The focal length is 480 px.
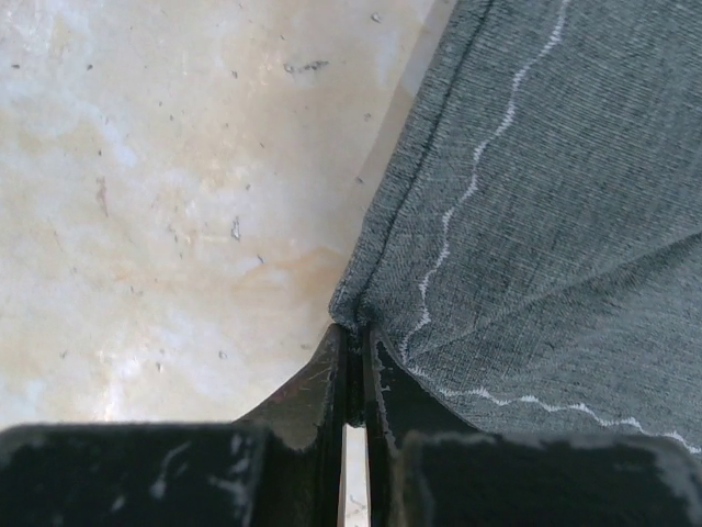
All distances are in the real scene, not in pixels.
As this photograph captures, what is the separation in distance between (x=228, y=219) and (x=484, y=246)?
7.9cm

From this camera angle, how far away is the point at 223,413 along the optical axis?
17.5 cm

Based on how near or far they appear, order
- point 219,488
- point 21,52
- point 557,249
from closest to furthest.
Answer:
point 219,488, point 21,52, point 557,249

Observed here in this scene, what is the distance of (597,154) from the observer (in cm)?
13.6

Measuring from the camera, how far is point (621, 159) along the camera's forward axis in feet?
0.45

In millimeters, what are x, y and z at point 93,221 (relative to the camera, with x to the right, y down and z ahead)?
(-76, -13, 143)

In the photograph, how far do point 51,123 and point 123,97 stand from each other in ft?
0.07

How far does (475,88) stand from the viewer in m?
0.13

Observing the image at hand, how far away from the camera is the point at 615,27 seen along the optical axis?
12.4 cm

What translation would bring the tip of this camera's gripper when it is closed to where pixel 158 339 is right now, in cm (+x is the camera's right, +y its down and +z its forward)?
(-6.7, 0.4, 1.2)

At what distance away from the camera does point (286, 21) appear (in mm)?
123

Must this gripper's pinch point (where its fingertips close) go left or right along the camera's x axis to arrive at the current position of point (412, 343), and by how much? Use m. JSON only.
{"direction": "right", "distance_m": 0.018}

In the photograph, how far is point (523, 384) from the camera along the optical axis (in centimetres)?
16.6

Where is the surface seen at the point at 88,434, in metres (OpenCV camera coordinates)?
(-0.019, 0.012, 0.034)

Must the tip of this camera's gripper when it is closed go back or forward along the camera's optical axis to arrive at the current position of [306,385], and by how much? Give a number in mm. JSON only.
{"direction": "back", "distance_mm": 55}

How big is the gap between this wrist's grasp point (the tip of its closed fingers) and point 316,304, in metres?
0.02

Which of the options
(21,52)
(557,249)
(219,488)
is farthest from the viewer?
(557,249)

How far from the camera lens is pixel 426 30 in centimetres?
12.5

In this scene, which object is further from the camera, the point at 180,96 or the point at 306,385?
the point at 180,96

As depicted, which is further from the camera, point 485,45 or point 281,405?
point 485,45

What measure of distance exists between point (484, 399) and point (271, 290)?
3.33 inches

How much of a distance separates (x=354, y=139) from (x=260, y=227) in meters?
0.04

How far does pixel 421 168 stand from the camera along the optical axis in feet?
0.45

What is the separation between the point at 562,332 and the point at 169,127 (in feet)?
0.45

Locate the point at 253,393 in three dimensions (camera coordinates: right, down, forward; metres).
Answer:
(-0.035, 0.047, 0.172)

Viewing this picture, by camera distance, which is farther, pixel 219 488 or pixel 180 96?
pixel 180 96

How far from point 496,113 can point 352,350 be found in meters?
0.08
